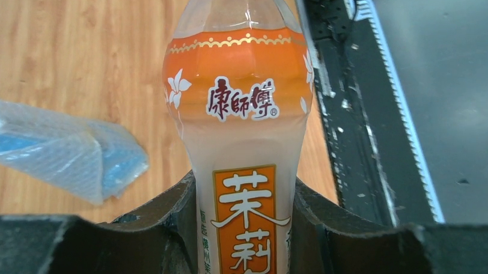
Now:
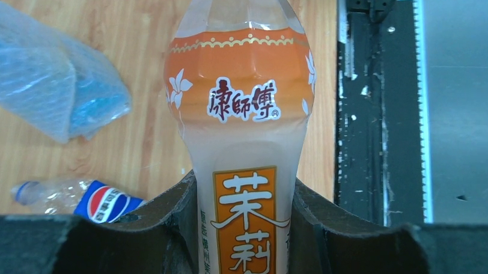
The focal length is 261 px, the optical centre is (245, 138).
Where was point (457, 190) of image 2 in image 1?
[456, 175]
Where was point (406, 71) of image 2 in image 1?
[378, 79]
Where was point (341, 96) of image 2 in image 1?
[325, 113]
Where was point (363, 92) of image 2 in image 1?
[344, 106]
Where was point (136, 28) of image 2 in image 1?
[143, 98]
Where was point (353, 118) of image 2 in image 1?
[340, 130]
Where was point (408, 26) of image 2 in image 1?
[370, 40]
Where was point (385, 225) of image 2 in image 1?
[394, 222]
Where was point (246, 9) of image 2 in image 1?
moved
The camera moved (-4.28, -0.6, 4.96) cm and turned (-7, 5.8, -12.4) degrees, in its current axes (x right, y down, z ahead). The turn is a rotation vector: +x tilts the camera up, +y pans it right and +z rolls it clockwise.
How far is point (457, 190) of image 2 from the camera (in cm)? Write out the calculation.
In image 1: (456, 175)
Lens distortion: small
With the camera's turn undone = (456, 175) rotated by (7, -5.8, 12.4) degrees = (404, 179)
Parallax in x = 404 − 457 = -53 px
Pixels from centre = 404 − 245 = 159 px
Depth = (focal length × move right − pixels from centre × move ahead) ÷ parallax = (261 × (-4.28) − 159 × 4.96) ÷ (-53) = (-1117.08 − 788.64) ÷ (-53) = -1905.72 ÷ (-53) = 36.0 cm
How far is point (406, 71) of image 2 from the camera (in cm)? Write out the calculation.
In image 1: (378, 79)
Lens distortion: small
With the camera's turn undone = (378, 79) rotated by (7, -5.8, 12.4) degrees = (362, 75)
Parallax in x = 362 − 406 = -44 px
Pixels from centre = 362 − 245 = 117 px
Depth = (focal length × move right − pixels from centre × move ahead) ÷ parallax = (261 × (-4.28) − 117 × 4.96) ÷ (-44) = (-1117.08 − 580.32) ÷ (-44) = -1697.4 ÷ (-44) = 38.6 cm
